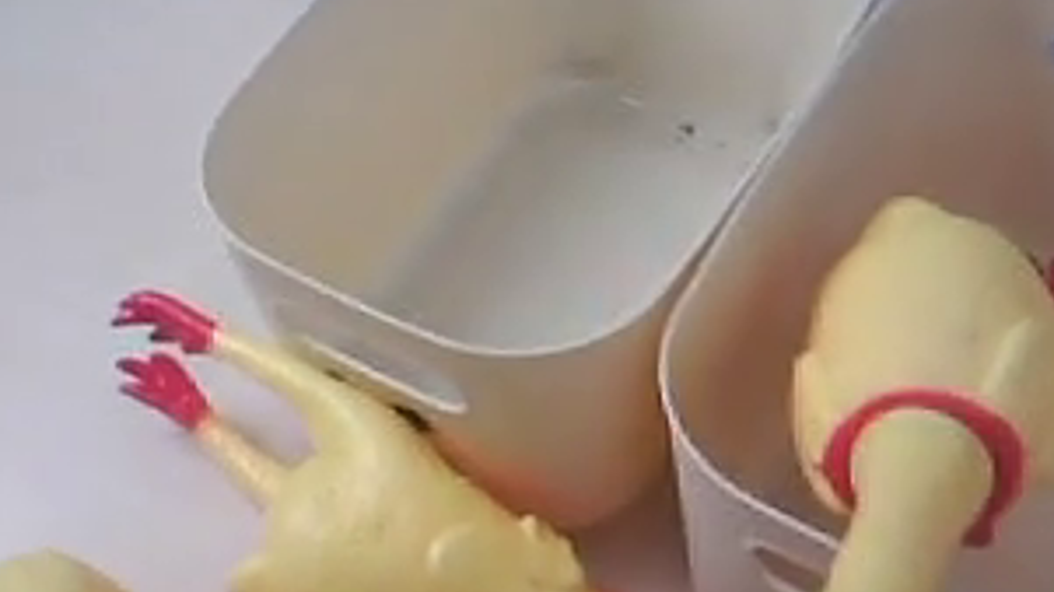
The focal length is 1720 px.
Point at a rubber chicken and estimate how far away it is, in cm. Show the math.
Location: (943, 373)
Edge pixels: (792, 425), (1020, 494)
Size in pixels = sqrt((1020 - 792)^2 + (494 - 425)^2) = 238 px
Physical size: about 7.1 cm
Depth = focal length * physical size / size in pixels = 1720 * 7.1 / 238 = 51.3 cm
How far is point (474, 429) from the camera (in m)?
0.584
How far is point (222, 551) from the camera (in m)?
0.670
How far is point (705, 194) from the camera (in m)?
0.739
